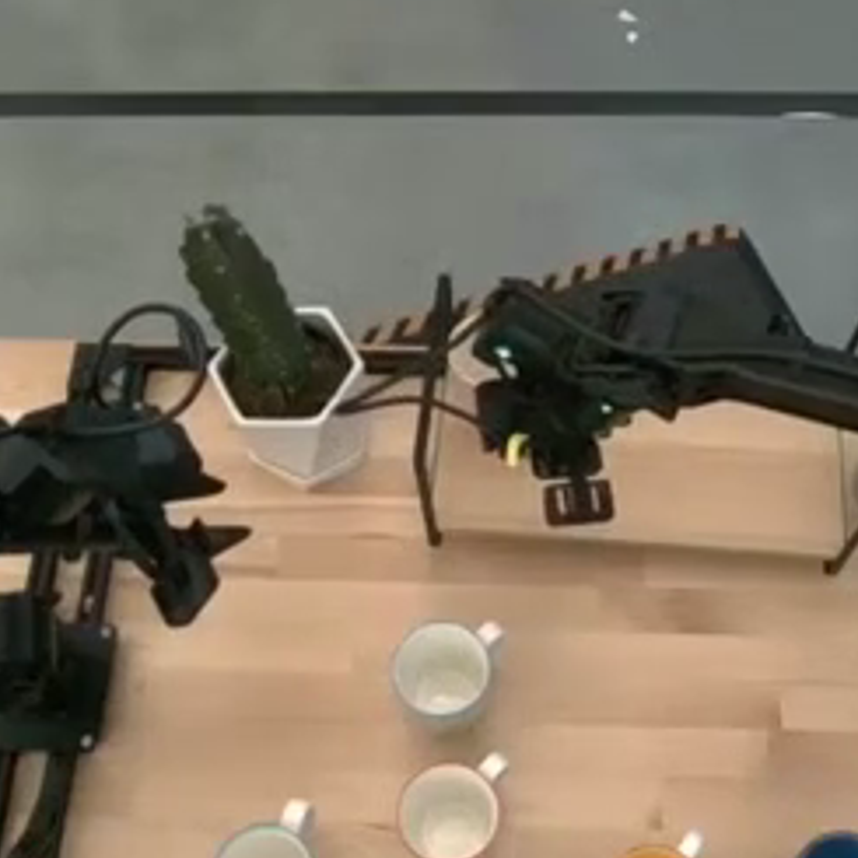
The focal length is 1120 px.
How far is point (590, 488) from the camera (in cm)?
90.2
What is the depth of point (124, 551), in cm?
81.4
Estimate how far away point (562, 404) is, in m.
0.855
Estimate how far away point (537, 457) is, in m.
0.925
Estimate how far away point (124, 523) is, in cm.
78.5
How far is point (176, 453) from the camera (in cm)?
76.1
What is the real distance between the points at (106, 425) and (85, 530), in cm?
9.4
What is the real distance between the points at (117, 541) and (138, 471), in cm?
5.8
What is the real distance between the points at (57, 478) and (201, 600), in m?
0.146
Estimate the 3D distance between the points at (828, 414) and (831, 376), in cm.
2.7
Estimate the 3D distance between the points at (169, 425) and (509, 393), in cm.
25.6
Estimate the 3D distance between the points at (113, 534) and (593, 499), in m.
0.366
